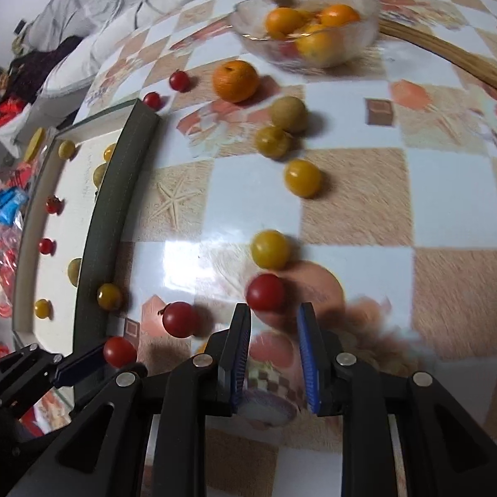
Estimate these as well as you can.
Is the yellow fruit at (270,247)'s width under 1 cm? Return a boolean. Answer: False
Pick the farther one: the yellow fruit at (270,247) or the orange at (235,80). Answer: The orange.
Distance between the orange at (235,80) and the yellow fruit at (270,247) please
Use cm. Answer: ~12.8 cm.
